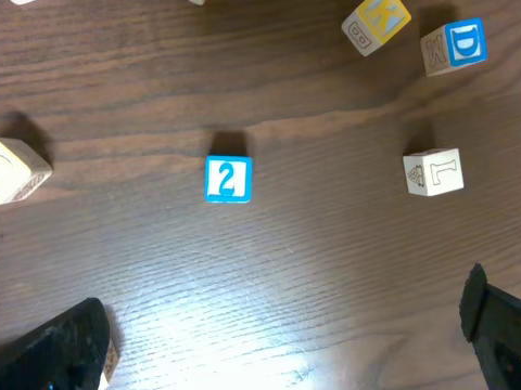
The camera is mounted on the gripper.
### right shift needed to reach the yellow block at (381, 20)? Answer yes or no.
Yes

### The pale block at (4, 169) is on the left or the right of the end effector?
Pretty sure it's left.

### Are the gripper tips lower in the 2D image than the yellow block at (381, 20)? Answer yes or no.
Yes.

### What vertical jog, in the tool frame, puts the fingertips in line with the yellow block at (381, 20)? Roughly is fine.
You'd move 8 centimeters up.

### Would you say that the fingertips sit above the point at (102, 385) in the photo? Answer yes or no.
Yes.

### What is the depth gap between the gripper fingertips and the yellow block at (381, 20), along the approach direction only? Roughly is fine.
About 19 centimeters along the axis.

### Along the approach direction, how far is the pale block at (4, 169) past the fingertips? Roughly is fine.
It's 12 centimeters.

